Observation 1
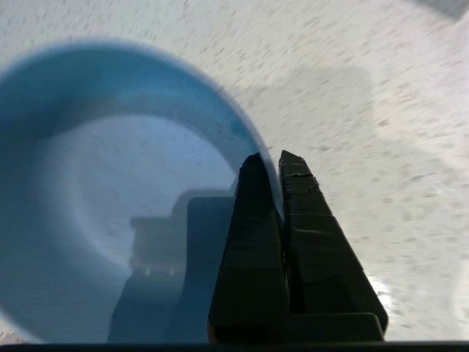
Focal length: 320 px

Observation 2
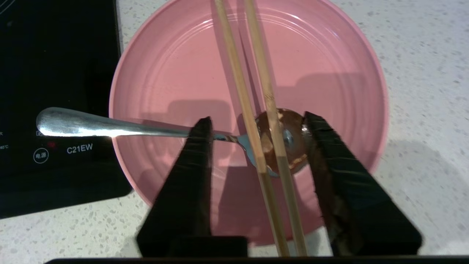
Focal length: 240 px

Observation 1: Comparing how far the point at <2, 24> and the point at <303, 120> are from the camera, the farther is the point at <2, 24>.
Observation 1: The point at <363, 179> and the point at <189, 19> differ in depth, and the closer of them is the point at <363, 179>.
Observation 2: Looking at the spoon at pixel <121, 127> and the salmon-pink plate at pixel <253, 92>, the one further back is the salmon-pink plate.
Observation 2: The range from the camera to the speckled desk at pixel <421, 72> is 226 mm.
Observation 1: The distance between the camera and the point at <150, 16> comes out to 228 mm.
